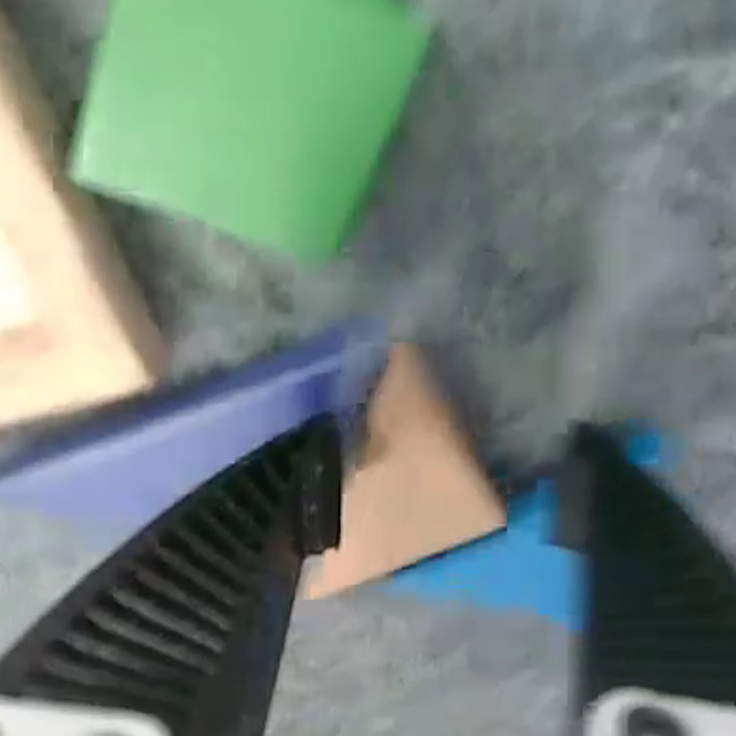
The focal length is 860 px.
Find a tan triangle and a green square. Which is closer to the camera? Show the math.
Tan triangle: at (420, 500), depth ≈ 13.0 cm
Green square: at (254, 74), depth ≈ 10.4 cm
Comparison: 10.4 < 13.0
Closer: green square
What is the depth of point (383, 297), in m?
0.12
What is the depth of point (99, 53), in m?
0.10
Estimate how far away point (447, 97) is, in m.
0.11
